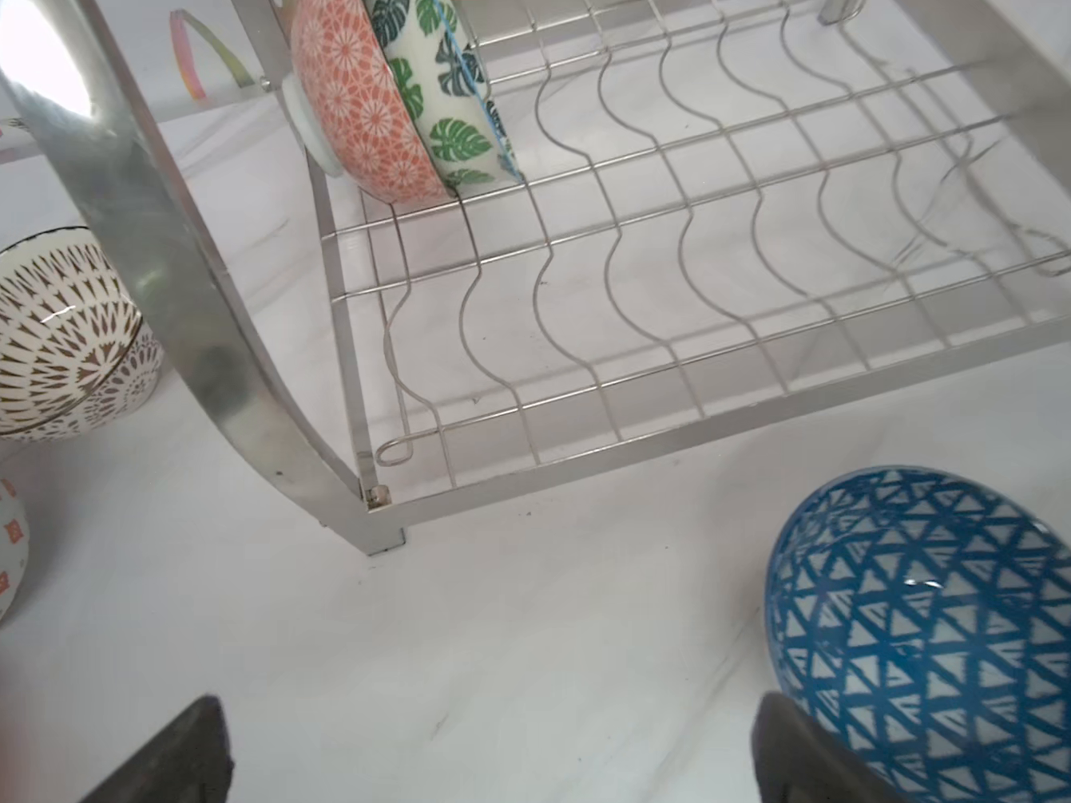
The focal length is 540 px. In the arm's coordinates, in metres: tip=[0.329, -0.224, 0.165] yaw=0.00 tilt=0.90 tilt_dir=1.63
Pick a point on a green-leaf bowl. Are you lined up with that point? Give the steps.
Green-leaf bowl: pixel (438, 81)
Going straight down, the gripper lands at: (517, 707)
Gap right in the picture ~ -0.023 m
Gap up in the picture ~ 0.228 m
Picture right, in the arm's axes = (cos(yaw), sin(yaw)) = (cos(0.00), sin(0.00)) = (1.000, 0.000)
Picture up, in the arm's axes = (-sin(yaw), cos(yaw)) = (0.000, 1.000)
Move = gap right * picture right + gap up * picture up = -0.023 * (1.000, 0.000) + 0.228 * (0.000, 1.000) = (-0.023, 0.228) m
Target = tip + move = (0.329, -0.224) + (-0.023, 0.228) = (0.306, 0.004) m
Length of the move = sqrt((-0.023)**2 + 0.228**2) = 0.229 m
Lined up (within 0.02 m)? 0.229 >= 0.02, so no
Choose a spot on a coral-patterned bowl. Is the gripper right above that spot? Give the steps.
Coral-patterned bowl: pixel (365, 89)
Going straight down, the gripper lands at: (517, 707)
Gap right in the picture ~ -0.054 m
Gap up in the picture ~ 0.222 m
Picture right, in the arm's axes = (cos(yaw), sin(yaw)) = (cos(0.00), sin(0.00)) = (1.000, 0.000)
Picture up, in the arm's axes = (-sin(yaw), cos(yaw)) = (0.000, 1.000)
Move = gap right * picture right + gap up * picture up = -0.054 * (1.000, 0.000) + 0.222 * (0.000, 1.000) = (-0.054, 0.222) m
Target = tip + move = (0.329, -0.224) + (-0.054, 0.222) = (0.275, -0.002) m
Length of the move = sqrt((-0.054)**2 + 0.222**2) = 0.228 m
Lined up (within 0.02 m)? 0.228 >= 0.02, so no
